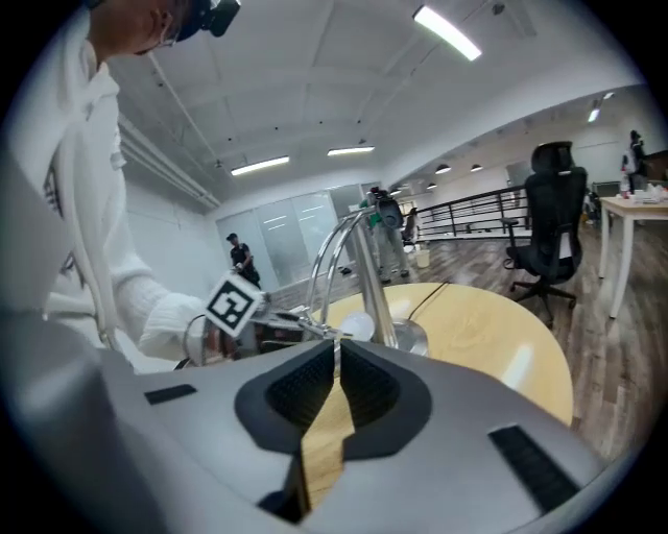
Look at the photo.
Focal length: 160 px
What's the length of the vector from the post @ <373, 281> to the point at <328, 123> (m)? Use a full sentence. Measured point to point, the post @ <373, 281> and the point at <328, 123> are 4.50 meters apart.
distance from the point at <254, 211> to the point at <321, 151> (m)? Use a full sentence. A straight line from the point at <254, 211> to the point at <321, 151> would be 2.68 meters long.
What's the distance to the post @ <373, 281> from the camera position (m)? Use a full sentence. The post @ <373, 281> appears at a camera distance of 0.23 meters.
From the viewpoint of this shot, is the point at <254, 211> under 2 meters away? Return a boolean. False
